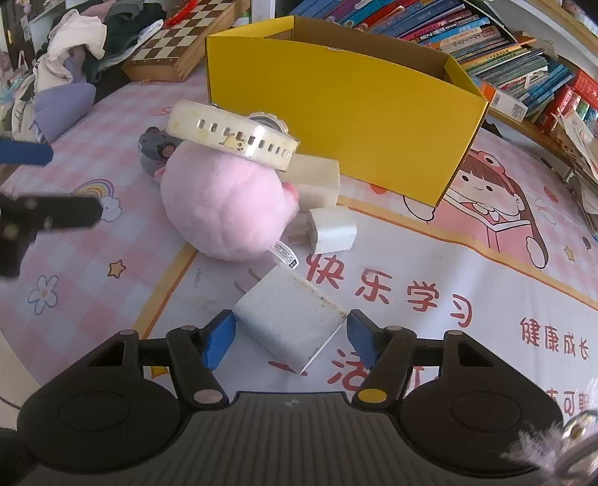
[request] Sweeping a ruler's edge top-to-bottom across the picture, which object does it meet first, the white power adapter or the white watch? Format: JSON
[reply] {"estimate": "the white watch"}
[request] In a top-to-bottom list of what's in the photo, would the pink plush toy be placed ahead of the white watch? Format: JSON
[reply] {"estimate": "no"}
